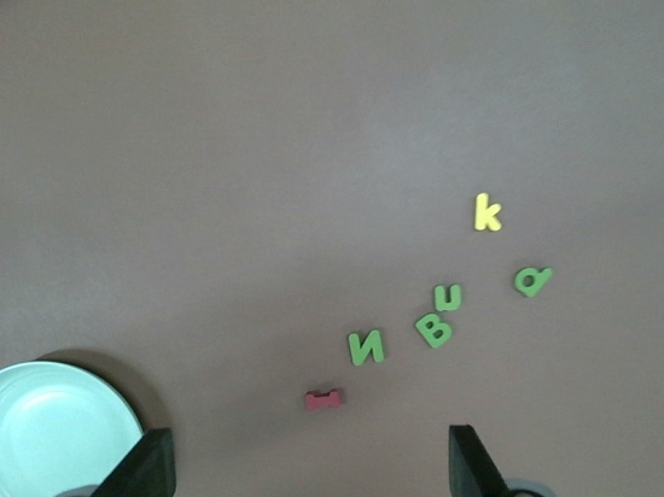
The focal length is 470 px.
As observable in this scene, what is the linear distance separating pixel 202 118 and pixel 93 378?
0.876 ft

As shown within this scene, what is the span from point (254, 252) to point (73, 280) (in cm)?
18.5

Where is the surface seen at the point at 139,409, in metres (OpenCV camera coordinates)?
(-0.194, 0.163, 0.467)

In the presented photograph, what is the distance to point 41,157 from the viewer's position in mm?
460

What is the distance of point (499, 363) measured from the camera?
43.9cm

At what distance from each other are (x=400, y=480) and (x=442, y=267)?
0.711 feet

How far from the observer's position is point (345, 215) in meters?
0.441

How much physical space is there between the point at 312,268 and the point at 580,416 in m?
0.295

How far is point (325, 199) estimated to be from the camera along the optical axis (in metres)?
0.442

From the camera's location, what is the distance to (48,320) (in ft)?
1.539

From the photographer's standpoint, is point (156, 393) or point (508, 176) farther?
point (156, 393)

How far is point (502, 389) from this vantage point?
1.443ft

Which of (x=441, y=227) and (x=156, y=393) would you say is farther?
(x=156, y=393)

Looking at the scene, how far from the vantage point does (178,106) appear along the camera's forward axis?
17.59 inches

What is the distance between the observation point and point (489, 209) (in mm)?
424

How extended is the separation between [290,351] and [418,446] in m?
0.157

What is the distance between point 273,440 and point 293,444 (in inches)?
0.82

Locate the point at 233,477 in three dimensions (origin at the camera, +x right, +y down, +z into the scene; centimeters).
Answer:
(-9.9, 23.1, 46.5)

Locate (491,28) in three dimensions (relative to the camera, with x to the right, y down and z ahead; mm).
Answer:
(144, -198, 421)

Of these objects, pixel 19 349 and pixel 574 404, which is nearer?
pixel 574 404

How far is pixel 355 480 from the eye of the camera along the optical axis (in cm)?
45.6
